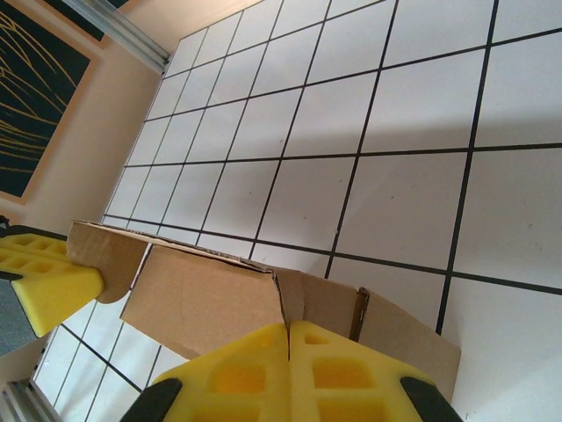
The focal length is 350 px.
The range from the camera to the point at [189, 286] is 180 mm.
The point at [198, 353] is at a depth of 160 mm.
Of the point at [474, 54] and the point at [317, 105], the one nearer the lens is the point at [474, 54].
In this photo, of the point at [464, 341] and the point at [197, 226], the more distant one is the point at [197, 226].
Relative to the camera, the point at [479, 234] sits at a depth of 246 mm.
